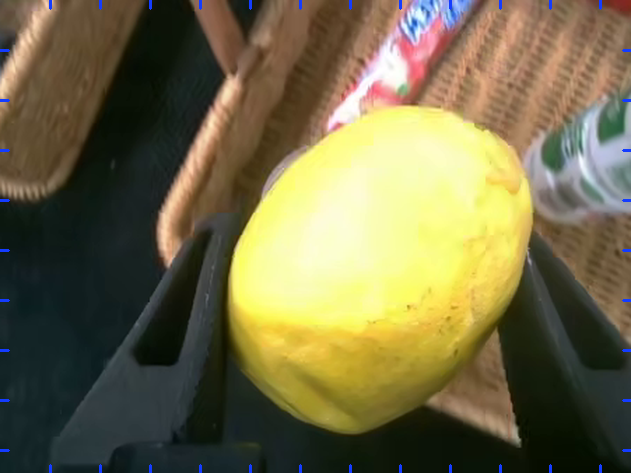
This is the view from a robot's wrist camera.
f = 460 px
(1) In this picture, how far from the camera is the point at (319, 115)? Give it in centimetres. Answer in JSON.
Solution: {"answer_cm": 25.3}
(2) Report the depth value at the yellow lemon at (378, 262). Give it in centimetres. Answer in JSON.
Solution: {"answer_cm": 8.5}
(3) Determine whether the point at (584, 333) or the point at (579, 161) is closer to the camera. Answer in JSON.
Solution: {"answer": "point at (584, 333)"}
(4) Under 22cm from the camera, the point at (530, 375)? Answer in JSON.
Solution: {"answer": true}
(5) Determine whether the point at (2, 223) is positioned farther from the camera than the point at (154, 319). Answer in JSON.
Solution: {"answer": true}
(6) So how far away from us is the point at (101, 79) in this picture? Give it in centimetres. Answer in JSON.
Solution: {"answer_cm": 24.6}
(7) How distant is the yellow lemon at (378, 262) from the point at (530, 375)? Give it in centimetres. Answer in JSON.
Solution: {"answer_cm": 4.6}
